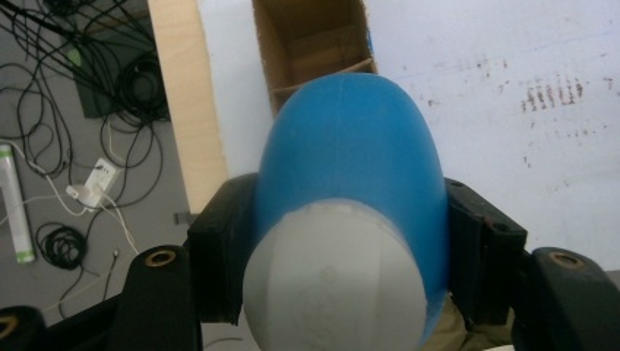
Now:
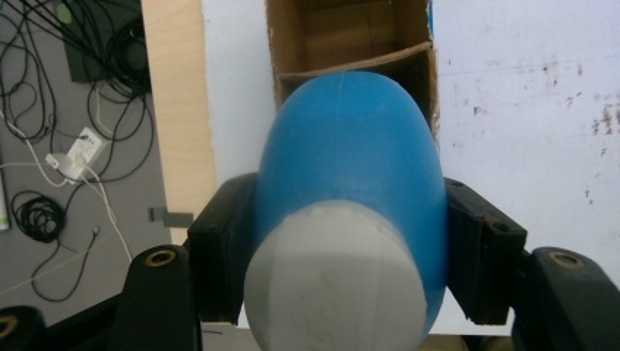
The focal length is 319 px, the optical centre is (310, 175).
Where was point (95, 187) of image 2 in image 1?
[113, 213]
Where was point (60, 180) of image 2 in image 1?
[80, 209]
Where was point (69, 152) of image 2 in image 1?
[86, 183]
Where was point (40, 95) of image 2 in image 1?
[56, 133]
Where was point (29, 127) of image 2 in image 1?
[49, 164]
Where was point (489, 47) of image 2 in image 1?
[433, 53]
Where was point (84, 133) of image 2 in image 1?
[99, 164]
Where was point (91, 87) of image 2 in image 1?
[103, 120]
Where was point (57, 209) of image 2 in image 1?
[79, 237]
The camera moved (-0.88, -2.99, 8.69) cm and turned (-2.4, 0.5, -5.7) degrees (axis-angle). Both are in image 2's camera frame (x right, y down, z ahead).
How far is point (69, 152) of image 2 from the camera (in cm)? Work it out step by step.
In image 1: (86, 183)
Lens distortion: small
Corrected for the turn = (86, 183) rotated by (2.4, -0.5, 5.7) degrees = (83, 147)
Parallax in x = 83 − 69 = 14 px
Pixels from centre = 83 − 310 = -227 px
Depth = (focal length × move right − pixels from centre × move ahead) / parallax = (319 × (-0.88) − (-227) × 8.69) / 14 = (-280.72 − (-1972.63)) / 14 = 1691.91 / 14 = 120.9 cm
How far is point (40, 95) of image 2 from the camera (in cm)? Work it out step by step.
In image 1: (56, 133)
Lens distortion: small
Corrected for the turn = (56, 133) rotated by (2.4, -0.5, 5.7) degrees = (56, 93)
Parallax in x = 56 − 40 = 16 px
Pixels from centre = 56 − 310 = -254 px
Depth = (focal length × move right − pixels from centre × move ahead) / parallax = (319 × (-0.88) − (-254) × 8.69) / 16 = (-280.72 − (-2207.26)) / 16 = 1926.54 / 16 = 120.4 cm
